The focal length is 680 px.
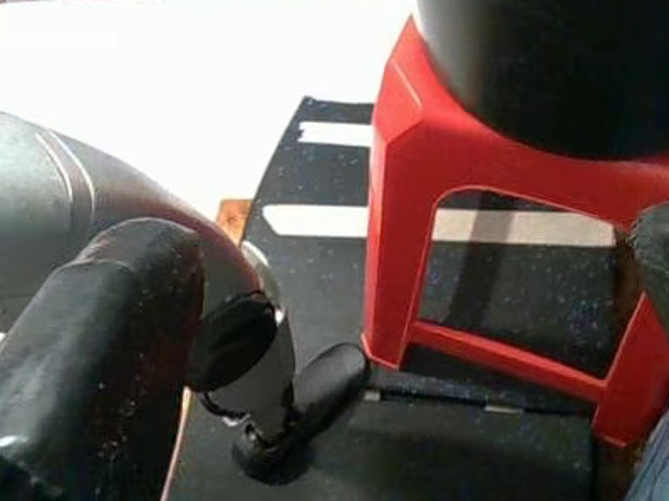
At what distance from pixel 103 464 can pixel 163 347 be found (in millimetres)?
18

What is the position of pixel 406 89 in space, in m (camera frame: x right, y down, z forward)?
(0.049, -0.109, 0.459)

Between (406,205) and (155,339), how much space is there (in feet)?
1.536

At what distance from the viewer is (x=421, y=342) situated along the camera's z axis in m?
0.721

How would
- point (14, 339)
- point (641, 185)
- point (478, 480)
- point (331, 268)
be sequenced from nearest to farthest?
point (14, 339), point (641, 185), point (478, 480), point (331, 268)

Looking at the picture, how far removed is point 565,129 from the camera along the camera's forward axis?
38.9cm

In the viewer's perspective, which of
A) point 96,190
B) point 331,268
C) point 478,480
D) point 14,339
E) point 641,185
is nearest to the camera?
point 14,339

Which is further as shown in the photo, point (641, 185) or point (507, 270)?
point (507, 270)

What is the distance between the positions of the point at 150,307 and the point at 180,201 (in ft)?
1.127

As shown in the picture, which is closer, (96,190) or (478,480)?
(96,190)

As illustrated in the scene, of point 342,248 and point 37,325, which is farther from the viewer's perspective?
point 342,248

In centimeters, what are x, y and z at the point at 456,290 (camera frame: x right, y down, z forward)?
(15.7, 5.1, 85.4)

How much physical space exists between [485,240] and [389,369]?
0.214 metres

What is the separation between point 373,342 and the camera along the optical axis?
0.777m

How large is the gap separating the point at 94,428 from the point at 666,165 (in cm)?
41.7

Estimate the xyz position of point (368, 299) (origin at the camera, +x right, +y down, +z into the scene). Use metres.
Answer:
(0.036, 0.051, 0.706)

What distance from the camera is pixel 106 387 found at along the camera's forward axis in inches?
2.58

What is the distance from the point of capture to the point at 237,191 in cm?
114.3

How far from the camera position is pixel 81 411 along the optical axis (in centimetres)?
6.2

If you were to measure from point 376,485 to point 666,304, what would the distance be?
0.715 metres

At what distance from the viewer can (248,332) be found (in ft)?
1.600

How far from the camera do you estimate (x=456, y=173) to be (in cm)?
48.5

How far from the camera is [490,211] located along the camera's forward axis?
896 millimetres
